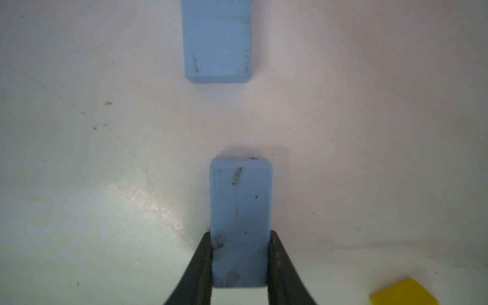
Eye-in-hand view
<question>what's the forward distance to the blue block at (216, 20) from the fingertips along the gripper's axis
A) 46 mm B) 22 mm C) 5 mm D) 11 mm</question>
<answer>B</answer>
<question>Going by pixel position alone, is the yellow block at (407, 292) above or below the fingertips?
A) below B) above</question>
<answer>A</answer>
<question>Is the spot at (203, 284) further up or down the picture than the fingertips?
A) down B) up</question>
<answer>A</answer>
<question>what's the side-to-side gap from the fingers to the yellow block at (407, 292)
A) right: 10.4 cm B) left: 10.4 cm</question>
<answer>A</answer>
